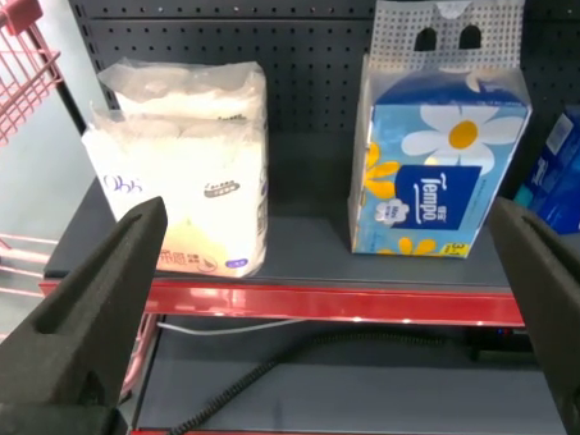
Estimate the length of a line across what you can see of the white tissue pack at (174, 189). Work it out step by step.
Actual size ≈ 22.7 cm
Endpoints: (174, 64), (174, 270)
Size in the image = 270 - 64 = 206 px
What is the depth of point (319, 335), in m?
0.87
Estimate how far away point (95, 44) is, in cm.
58.3
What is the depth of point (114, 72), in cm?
43.6
